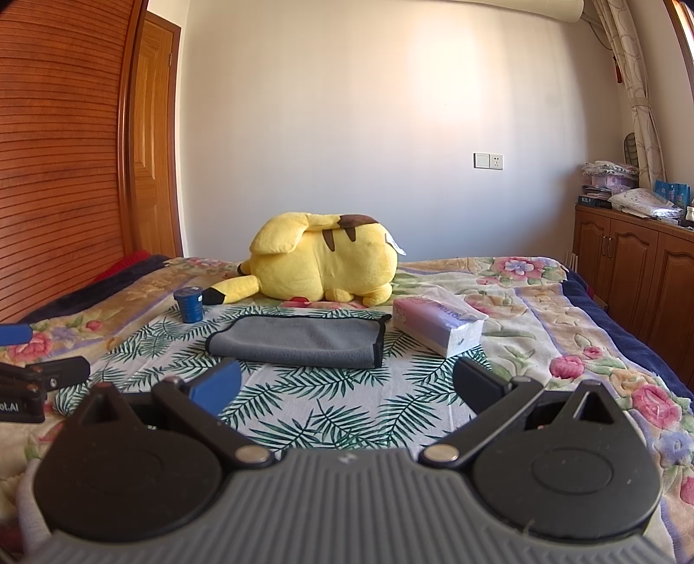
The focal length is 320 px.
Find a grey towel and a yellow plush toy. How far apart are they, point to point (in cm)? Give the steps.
Grey towel: pixel (276, 339), depth ≈ 54.9 cm
Yellow plush toy: pixel (312, 257), depth ≈ 79.0 cm
Difference across the image ≈ 16.8 cm
Depth difference = 79.0 - 54.9 = 24.1 cm
Straight-line distance = √(difference across the image² + depth difference²) = √(16.8² + 24.1²) = 29.4 cm
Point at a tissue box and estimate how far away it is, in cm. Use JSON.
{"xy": [449, 332], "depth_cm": 48.1}
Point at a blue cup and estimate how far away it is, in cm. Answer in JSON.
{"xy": [189, 298], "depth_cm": 61.4}
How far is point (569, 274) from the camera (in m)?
0.869
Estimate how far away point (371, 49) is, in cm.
146.6
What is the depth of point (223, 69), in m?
1.594
